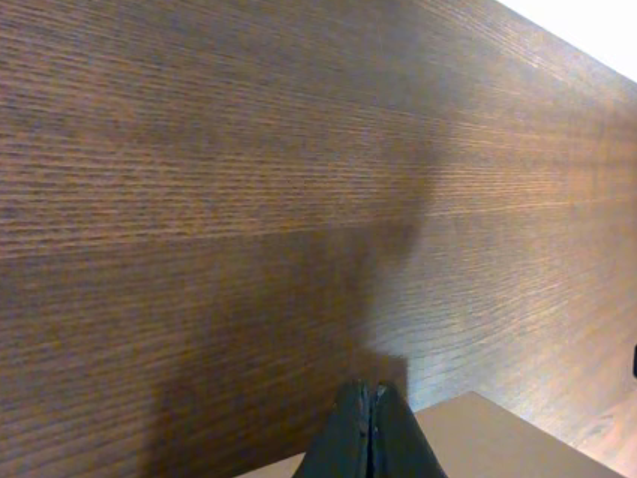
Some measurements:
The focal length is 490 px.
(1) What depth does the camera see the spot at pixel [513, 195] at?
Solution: 14.0in
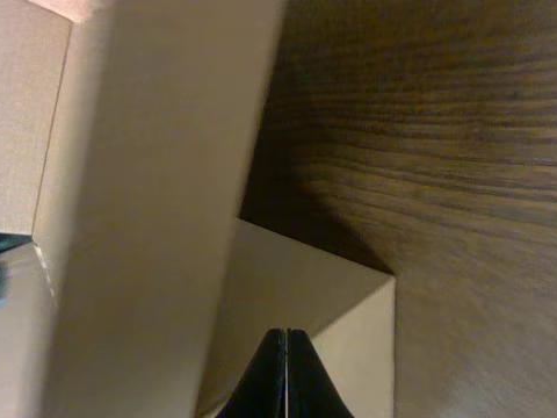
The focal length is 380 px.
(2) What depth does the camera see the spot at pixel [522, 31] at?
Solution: 3.8in
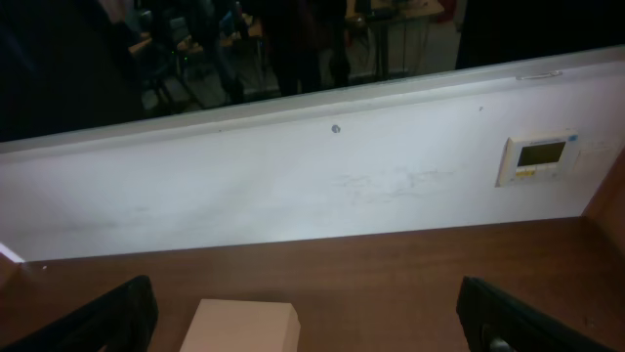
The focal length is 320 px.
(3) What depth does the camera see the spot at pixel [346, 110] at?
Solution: 23.9in
